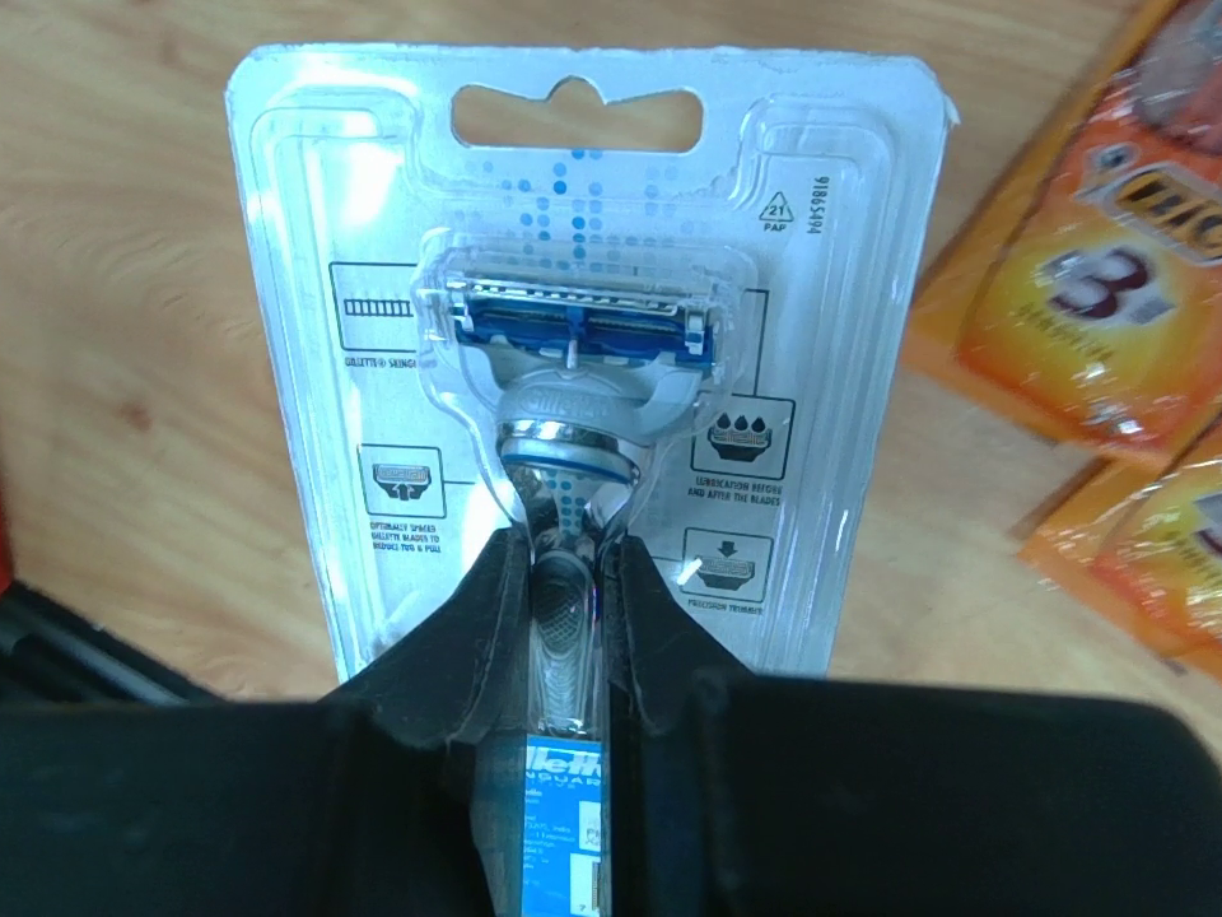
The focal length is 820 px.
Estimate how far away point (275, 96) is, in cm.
12.6
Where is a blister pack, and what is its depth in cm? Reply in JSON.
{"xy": [586, 326], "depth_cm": 13.0}
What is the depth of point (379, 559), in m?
0.167
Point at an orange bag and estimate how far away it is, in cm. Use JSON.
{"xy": [1179, 208], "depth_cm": 19.1}
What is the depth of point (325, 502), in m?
0.163
